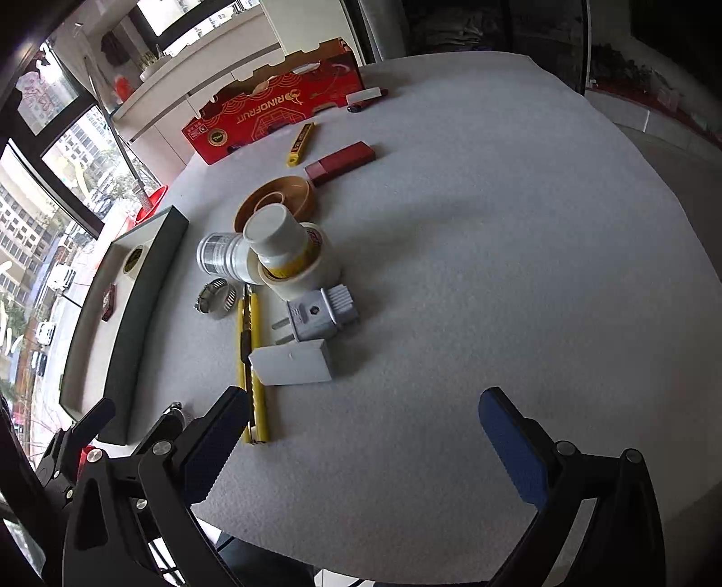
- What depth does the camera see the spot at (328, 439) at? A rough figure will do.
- about 15 centimetres
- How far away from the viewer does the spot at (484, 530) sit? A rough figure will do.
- about 10 centimetres
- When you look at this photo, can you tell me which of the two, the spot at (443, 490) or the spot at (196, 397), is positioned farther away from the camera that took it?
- the spot at (196, 397)
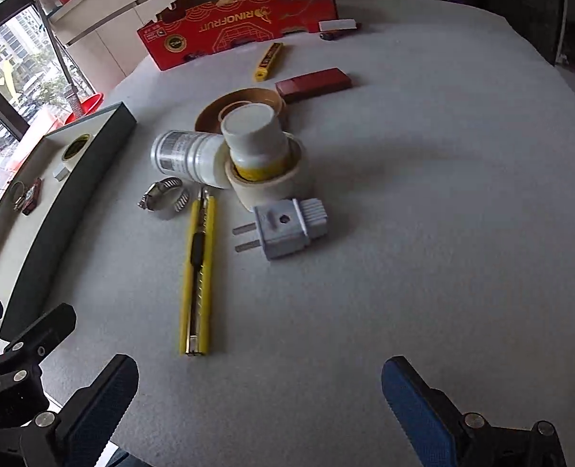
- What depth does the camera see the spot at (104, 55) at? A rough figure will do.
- about 115 centimetres
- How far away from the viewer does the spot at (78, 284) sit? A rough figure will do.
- about 20 centimetres
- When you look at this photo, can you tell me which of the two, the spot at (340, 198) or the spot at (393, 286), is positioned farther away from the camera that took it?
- the spot at (340, 198)
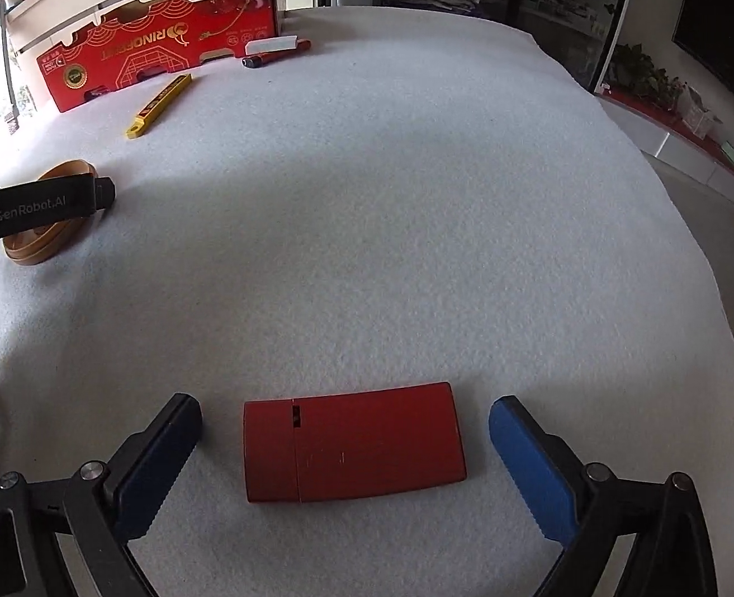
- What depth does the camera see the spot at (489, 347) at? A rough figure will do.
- about 13 centimetres
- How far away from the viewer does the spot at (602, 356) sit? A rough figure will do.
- about 13 centimetres
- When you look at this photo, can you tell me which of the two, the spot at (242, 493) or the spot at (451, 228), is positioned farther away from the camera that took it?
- the spot at (451, 228)
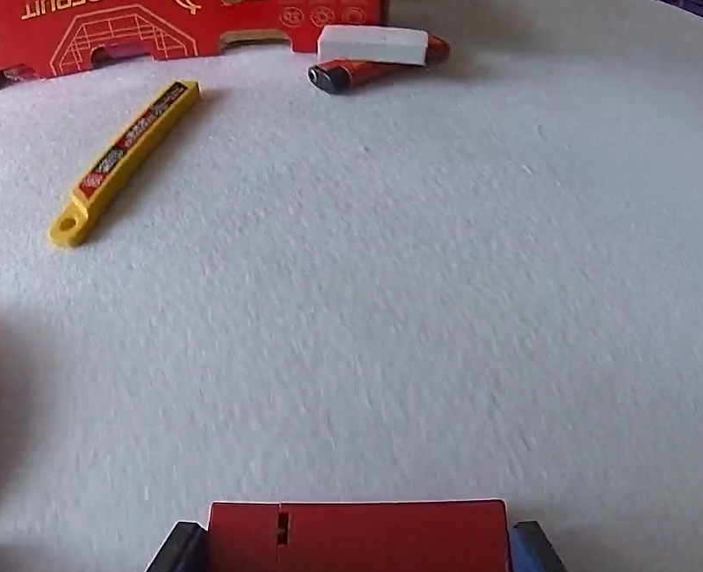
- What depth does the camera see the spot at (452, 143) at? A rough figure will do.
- about 21 centimetres
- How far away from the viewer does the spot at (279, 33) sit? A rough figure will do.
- about 26 centimetres
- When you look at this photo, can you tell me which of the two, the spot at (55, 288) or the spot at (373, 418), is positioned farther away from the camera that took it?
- the spot at (55, 288)
